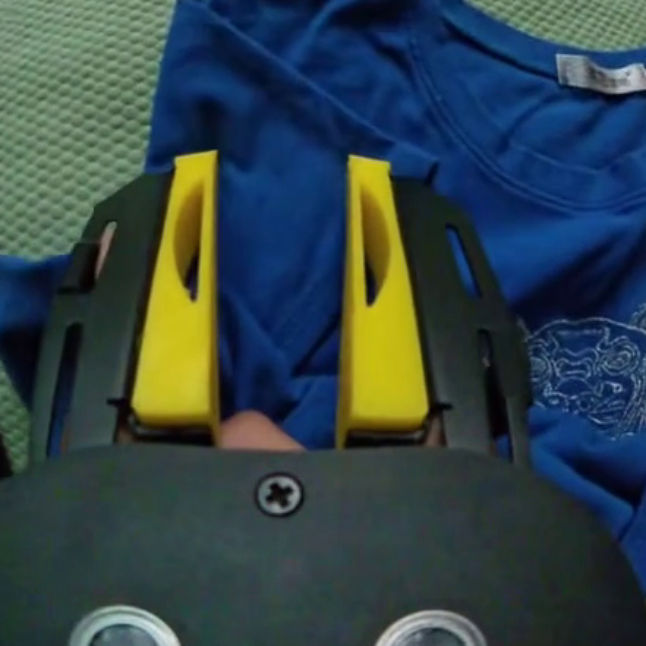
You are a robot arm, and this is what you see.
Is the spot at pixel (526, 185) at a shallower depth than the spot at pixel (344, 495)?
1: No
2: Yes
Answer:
1
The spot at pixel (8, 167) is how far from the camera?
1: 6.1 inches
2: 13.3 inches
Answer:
1
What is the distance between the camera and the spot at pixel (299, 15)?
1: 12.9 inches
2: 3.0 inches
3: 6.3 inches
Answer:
3
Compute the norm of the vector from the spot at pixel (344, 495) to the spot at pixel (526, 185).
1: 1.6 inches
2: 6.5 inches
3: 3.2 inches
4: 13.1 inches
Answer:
2
